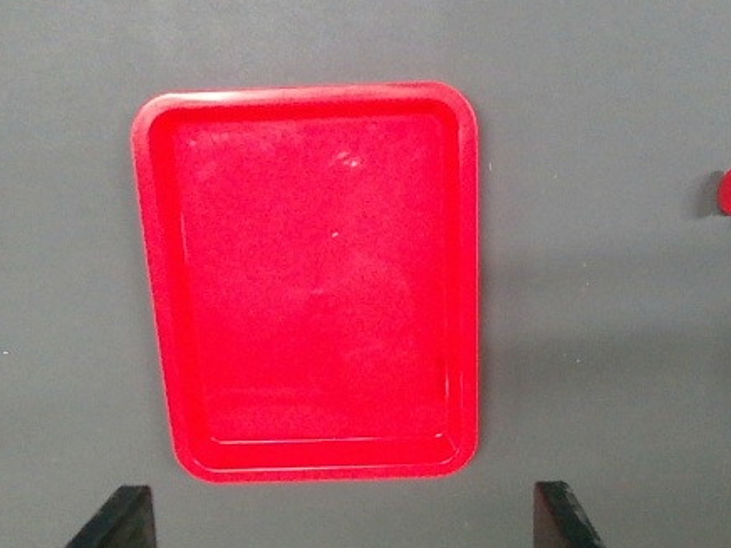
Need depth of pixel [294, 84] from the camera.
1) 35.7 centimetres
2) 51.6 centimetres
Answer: 2
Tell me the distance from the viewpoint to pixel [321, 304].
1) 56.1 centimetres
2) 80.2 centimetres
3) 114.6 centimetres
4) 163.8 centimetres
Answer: 1
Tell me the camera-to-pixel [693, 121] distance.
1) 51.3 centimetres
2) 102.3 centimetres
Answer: 1
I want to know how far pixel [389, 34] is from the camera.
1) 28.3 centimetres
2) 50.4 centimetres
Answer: 2
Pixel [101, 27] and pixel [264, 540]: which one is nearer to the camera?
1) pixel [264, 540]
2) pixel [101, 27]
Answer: 2
